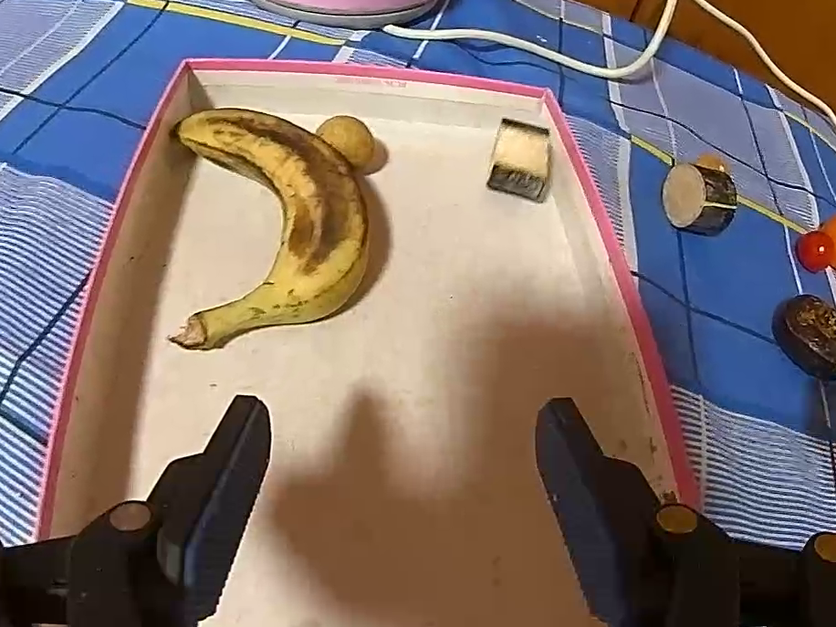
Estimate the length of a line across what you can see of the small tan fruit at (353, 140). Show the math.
Actual size ≈ 2.6 cm
Endpoints: (329, 119), (373, 158)
Size in the image = sqrt((373 - 329)^2 + (158 - 119)^2) = 59 px
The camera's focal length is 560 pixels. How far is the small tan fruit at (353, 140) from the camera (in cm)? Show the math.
Distance = focal length * actual size / size in the image = 560 * 2.6 / 59 = 24.7 cm
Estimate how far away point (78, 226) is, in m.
0.211
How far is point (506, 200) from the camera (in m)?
0.256
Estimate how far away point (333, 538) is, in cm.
15.2
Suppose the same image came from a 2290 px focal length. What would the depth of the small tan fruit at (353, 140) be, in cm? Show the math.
Distance = focal length * actual size / size in the image = 2290 * 2.6 / 59 = 100.9 cm
